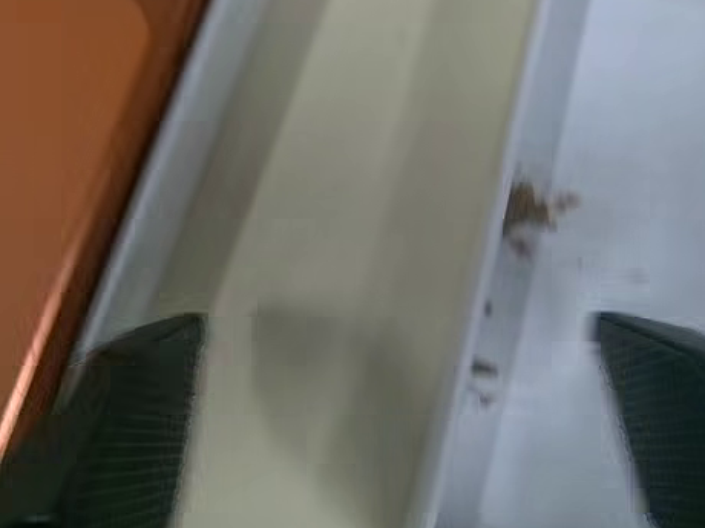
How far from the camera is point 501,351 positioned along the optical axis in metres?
0.12

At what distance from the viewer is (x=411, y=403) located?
0.384 feet

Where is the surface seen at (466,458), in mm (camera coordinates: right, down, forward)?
(22, 37, 114)

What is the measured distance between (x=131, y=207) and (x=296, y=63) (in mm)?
49

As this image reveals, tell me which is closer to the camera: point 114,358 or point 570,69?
point 114,358

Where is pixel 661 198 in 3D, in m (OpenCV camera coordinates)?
(0.063, -0.013, 0.124)

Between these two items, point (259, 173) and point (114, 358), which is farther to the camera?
point (259, 173)

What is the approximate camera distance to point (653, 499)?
0.267ft

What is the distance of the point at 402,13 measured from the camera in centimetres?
13.1

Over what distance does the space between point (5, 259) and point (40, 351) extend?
17 millimetres

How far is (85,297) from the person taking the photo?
9.6 cm

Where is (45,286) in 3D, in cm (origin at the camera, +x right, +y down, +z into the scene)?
(-4.8, 0.4, 9.4)

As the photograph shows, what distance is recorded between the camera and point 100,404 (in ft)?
0.21

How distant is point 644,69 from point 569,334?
0.191 feet

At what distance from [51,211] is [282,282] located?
0.144 ft

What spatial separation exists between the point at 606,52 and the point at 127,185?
0.10m

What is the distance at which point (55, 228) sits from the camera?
0.10 meters

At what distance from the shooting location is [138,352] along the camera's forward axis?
0.245 feet

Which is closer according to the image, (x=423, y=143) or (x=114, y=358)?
(x=114, y=358)

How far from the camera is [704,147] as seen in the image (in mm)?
125

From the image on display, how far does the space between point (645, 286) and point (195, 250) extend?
0.09 metres
